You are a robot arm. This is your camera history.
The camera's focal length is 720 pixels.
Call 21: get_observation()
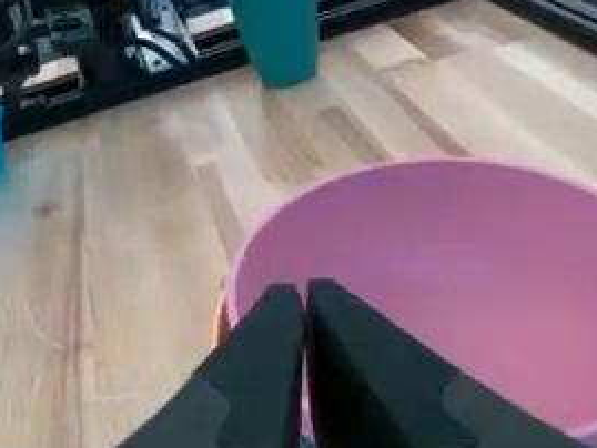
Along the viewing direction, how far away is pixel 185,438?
about 62 mm
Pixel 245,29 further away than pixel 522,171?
yep
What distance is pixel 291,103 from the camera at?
about 601 mm
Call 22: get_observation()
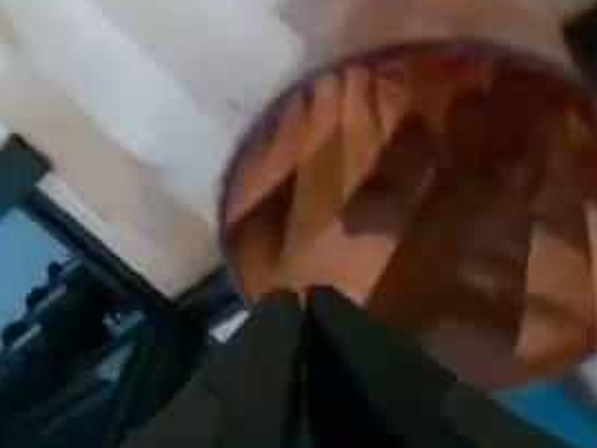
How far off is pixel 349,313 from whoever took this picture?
about 93 mm
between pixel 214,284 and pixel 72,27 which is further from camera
pixel 214,284
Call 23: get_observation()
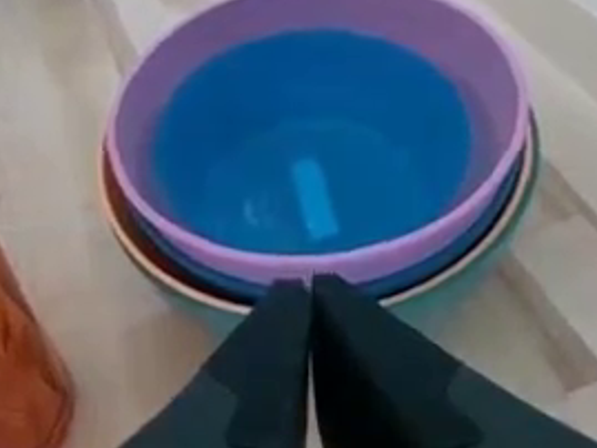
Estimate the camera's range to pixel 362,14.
about 306 mm
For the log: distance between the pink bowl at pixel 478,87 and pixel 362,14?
about 64 mm
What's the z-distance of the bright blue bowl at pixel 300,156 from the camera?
about 321 mm
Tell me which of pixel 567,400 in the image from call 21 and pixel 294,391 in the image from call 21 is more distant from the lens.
pixel 567,400 in the image from call 21
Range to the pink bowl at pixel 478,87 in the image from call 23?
about 274 mm
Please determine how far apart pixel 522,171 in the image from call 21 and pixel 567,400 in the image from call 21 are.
about 88 mm
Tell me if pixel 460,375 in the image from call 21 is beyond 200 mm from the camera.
nope
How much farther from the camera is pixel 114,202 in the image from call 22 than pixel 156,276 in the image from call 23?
105 mm
